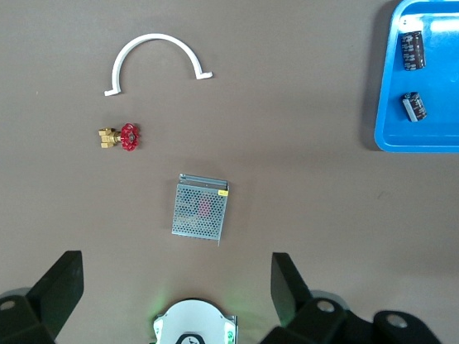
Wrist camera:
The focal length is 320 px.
To reach the white curved clamp seen at (200, 75), the hand has to go right.
The along-axis distance from the fingertips to the white curved clamp seen at (200, 75) works out to 16 inches.
